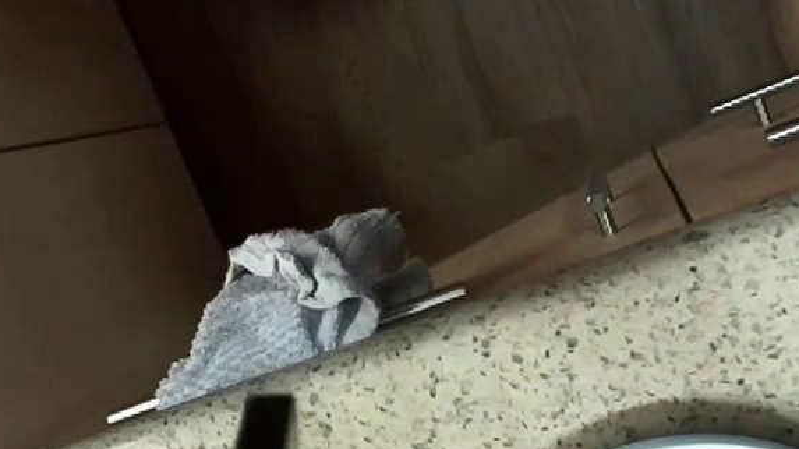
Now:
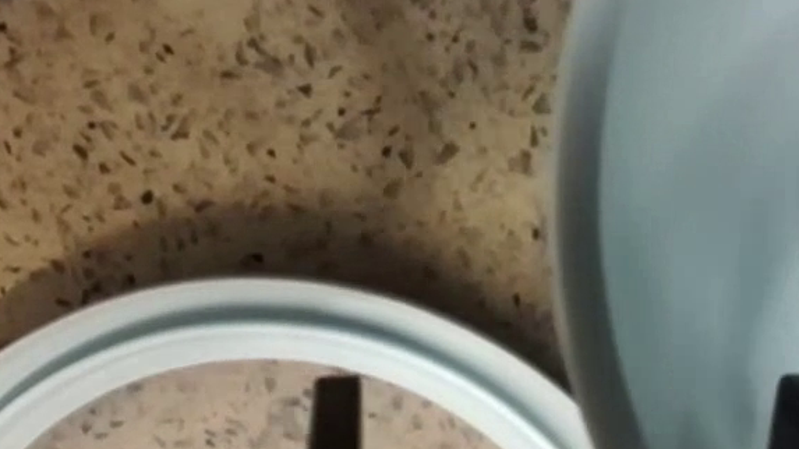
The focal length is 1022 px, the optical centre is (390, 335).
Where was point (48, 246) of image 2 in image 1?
[674, 388]
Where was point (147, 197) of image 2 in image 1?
[740, 382]
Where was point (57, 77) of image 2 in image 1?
[716, 305]
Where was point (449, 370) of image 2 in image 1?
out of view
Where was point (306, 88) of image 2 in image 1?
out of view
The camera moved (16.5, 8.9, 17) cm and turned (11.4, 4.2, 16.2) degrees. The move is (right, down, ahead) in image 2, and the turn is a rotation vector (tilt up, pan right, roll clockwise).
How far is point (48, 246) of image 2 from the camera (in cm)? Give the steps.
Match in image 1: (674, 388)
Lens distortion: small
Corrected for the turn = (674, 388) rotated by (-11.4, -4.2, -16.2) degrees = (633, 519)
Disparity in x = 633 - 48 = 585 px
Pixels from centre = 633 - 390 = 243 px
Depth = (focal length × move right - pixels from centre × move ahead) / disparity = (1022 × 16.5 - 243 × 17) / 585 = (16863 - 4131) / 585 = 12732 / 585 = 21.8 cm
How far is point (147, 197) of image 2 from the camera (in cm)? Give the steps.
Match in image 1: (740, 382)
Lens distortion: small
Corrected for the turn = (740, 382) rotated by (-11.4, -4.2, -16.2) degrees = (693, 494)
Disparity in x = 693 - 147 = 546 px
Pixels from centre = 693 - 390 = 303 px
Depth = (focal length × move right - pixels from centre × move ahead) / disparity = (1022 × 16.5 - 303 × 17) / 546 = (16863 - 5151) / 546 = 11712 / 546 = 21.5 cm
